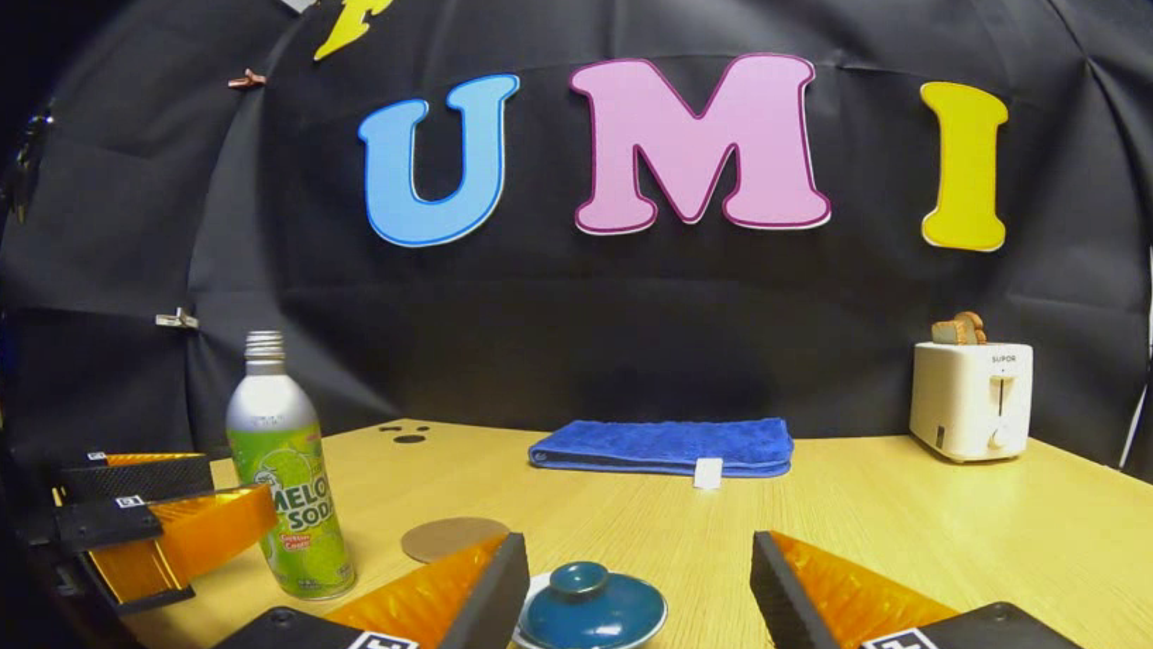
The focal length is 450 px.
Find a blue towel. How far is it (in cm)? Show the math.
Position in the image: (658, 447)
Endpoints: (530, 447), (791, 447)
Apparent size = 791 - 530 = 261 px
Real size ≈ 36.4 cm
Depth = focal length * real size / apparent size = 450 * 36.4 / 261 = 62.8 cm
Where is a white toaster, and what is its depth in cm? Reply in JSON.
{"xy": [971, 377], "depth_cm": 45.7}
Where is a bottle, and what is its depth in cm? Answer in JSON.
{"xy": [271, 419], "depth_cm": 19.7}
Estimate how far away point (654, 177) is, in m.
0.664
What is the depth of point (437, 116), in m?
0.699
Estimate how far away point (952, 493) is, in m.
0.392
